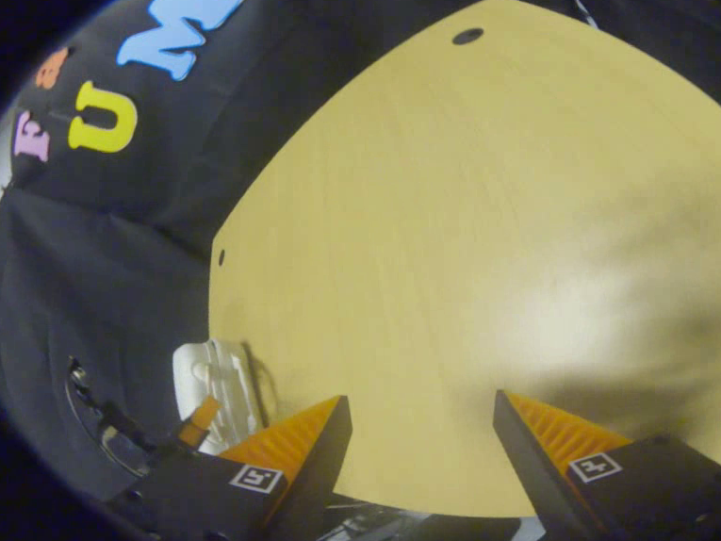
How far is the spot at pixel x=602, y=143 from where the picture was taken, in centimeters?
around 17 cm
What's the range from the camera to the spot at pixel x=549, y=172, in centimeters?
around 20 cm
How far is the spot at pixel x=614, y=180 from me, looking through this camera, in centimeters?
around 16 cm
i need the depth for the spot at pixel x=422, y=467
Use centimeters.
around 23 cm
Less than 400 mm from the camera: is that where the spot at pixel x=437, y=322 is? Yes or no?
yes
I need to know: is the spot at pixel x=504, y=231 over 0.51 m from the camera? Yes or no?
no
